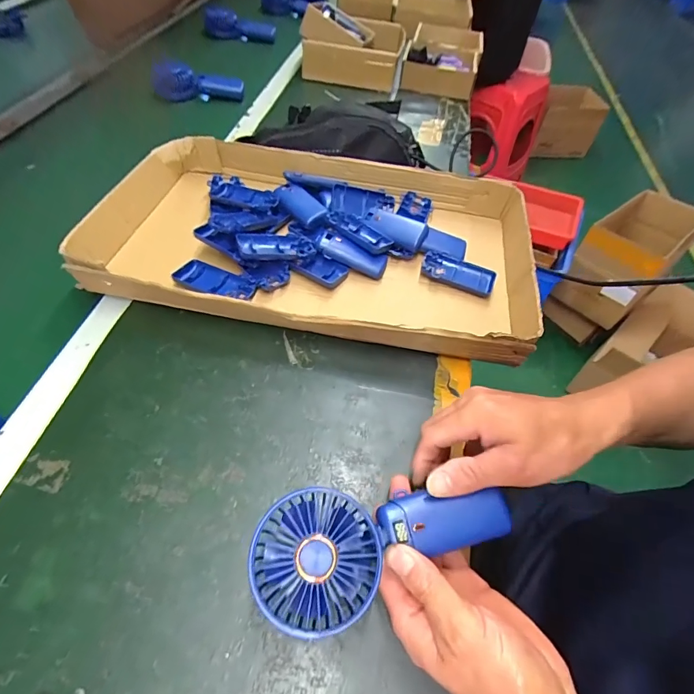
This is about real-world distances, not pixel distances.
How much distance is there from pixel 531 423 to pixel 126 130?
862mm

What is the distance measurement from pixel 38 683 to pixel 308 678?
0.182 meters

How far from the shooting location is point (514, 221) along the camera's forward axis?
23.70 inches

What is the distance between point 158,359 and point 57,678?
0.846 ft

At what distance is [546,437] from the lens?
0.276 meters

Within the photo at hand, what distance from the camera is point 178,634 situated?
0.931 ft

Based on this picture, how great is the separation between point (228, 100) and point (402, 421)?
80.9cm

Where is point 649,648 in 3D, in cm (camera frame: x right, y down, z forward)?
(18.8, 18.7, 24.3)

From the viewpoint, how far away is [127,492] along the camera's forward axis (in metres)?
0.341

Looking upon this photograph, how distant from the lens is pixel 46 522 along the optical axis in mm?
324

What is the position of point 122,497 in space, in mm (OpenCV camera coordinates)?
(-194, 130, 339)

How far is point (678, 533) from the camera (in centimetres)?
27.2

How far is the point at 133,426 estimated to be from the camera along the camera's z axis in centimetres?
37.5

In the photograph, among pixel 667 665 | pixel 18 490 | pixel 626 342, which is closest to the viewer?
pixel 667 665

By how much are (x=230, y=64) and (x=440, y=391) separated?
1.130 meters

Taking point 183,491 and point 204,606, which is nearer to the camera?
point 204,606

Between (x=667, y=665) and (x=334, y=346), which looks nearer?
(x=667, y=665)

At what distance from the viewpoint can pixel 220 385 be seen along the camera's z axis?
402 mm

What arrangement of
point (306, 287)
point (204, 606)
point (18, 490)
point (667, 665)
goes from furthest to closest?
point (306, 287), point (18, 490), point (204, 606), point (667, 665)

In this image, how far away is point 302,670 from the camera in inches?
10.83

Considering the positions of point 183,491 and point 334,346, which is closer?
point 183,491

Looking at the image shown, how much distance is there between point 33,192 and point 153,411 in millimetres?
491

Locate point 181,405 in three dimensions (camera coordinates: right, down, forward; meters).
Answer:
(-0.164, 0.058, 0.389)
